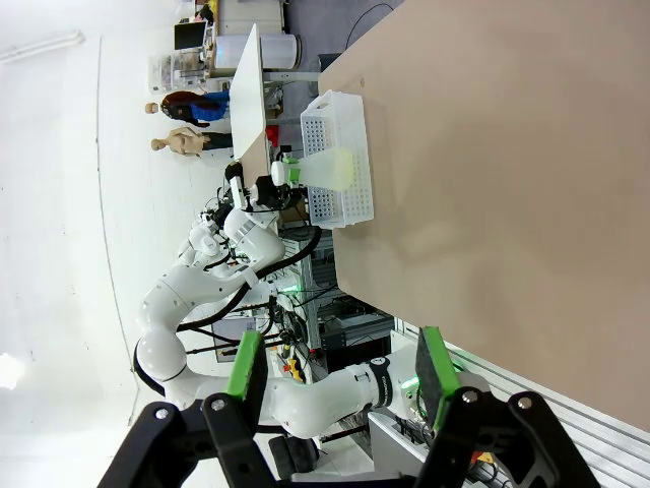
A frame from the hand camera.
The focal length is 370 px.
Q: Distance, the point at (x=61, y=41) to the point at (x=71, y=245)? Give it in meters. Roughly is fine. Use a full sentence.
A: As the crow flies, the point at (x=61, y=41) to the point at (x=71, y=245) is 2.32 m.
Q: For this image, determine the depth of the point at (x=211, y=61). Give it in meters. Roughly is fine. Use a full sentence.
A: Relative to the camera, the point at (x=211, y=61) sits at a depth of 3.20 m.
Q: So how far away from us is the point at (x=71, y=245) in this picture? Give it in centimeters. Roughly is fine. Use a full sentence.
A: The point at (x=71, y=245) lies at roughly 324 cm from the camera.
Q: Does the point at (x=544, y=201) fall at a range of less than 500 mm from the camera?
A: yes
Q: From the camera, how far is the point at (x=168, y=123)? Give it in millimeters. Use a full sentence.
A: The camera is separated from the point at (x=168, y=123) by 3585 mm.
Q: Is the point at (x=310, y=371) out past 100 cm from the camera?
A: yes
